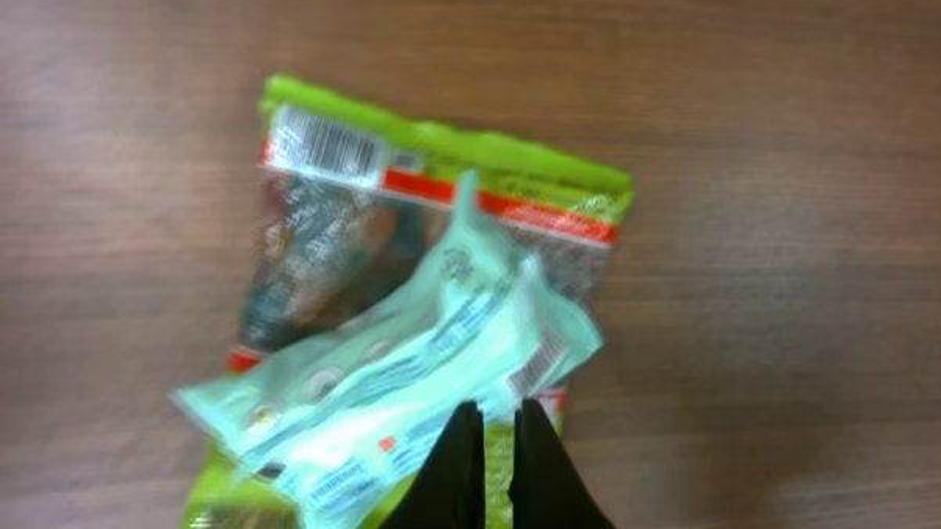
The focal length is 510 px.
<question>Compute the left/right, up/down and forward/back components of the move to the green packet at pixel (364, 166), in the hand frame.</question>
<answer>left: 2.1 inches, up: 0.6 inches and forward: 4.7 inches</answer>
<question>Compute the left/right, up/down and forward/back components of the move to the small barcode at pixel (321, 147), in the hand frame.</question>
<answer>left: 2.7 inches, up: 0.9 inches and forward: 4.6 inches</answer>
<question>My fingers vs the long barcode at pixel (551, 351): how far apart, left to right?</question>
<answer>right: 0.6 inches</answer>
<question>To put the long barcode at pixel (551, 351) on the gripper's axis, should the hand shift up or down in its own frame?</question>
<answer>down</answer>
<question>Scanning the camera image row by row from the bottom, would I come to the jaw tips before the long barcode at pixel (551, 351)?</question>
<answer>yes</answer>
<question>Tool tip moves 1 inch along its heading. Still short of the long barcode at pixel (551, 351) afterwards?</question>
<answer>yes</answer>
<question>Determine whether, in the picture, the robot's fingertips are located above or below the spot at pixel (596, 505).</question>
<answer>above</answer>
